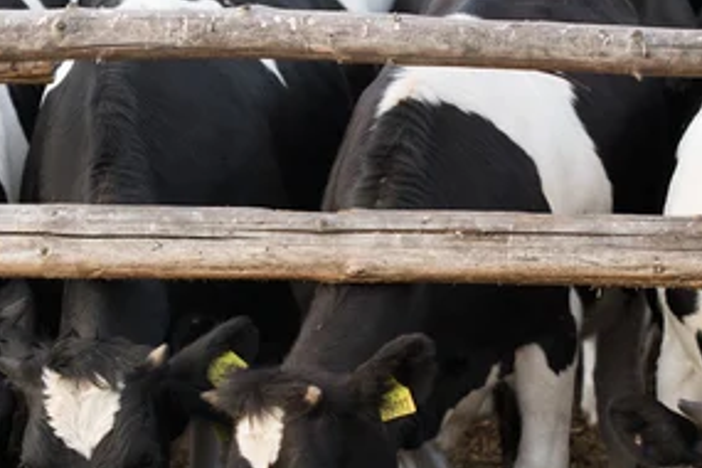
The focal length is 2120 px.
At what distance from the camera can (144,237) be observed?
5.66 metres

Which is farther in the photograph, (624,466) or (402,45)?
(624,466)

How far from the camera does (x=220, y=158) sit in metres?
6.87

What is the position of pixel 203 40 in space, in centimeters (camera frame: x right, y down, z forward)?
(-39, -51, 555)

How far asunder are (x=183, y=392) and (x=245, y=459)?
397 millimetres

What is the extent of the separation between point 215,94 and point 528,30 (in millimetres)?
1714

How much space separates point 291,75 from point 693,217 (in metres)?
2.30

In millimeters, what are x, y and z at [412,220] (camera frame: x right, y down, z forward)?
(164, -36, 5673)

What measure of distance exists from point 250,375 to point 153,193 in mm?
930

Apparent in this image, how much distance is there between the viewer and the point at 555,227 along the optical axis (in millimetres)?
5663

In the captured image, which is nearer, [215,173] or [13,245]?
[13,245]

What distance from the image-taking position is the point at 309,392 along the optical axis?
5.65m

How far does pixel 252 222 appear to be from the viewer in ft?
18.6

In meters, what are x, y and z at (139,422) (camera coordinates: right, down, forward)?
(-0.58, 0.52, 5.84)

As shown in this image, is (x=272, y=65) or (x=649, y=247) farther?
(x=272, y=65)

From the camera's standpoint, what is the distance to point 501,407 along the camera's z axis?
723cm

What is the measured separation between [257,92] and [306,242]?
1747 millimetres

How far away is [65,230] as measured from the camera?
5666 millimetres

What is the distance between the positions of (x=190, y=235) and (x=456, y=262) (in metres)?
0.71

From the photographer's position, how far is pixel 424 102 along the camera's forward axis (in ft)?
21.3

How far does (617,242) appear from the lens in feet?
18.6
